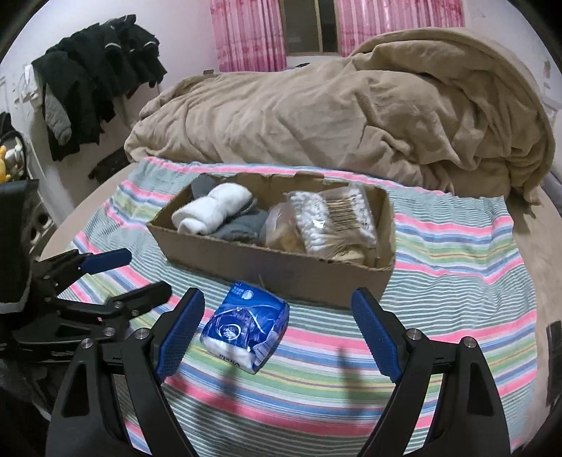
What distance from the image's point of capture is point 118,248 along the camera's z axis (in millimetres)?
279

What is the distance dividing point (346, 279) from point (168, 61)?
260.7 centimetres

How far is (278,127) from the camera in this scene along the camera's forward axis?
1.254 ft

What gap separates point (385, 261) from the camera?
16.4 cm

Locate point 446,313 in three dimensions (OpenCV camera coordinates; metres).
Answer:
(0.174, 0.085, 0.159)

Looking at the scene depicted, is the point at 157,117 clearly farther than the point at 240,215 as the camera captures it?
Yes

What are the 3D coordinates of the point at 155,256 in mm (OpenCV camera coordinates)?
(-168, 36, 264)

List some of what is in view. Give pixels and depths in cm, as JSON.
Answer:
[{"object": "rumpled tan blanket", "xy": [351, 113], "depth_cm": 30.9}, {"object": "blue plastic tissue packet", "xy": [246, 327], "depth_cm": 16.6}, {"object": "rolled white sock", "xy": [211, 211], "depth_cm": 21.8}, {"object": "open brown cardboard box", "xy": [270, 260], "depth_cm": 17.3}]

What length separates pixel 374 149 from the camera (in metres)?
0.31

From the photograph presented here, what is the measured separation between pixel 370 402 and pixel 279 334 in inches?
4.03

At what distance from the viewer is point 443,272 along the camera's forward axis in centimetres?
20.9

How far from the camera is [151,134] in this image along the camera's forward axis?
22.05 inches

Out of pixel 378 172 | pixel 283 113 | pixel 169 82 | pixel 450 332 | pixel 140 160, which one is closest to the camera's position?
pixel 450 332

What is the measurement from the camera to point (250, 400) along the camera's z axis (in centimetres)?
13.7

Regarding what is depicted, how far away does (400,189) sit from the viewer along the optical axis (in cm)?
30.6

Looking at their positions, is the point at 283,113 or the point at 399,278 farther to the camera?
the point at 283,113

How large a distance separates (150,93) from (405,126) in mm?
1988

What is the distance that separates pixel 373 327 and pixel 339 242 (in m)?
0.11
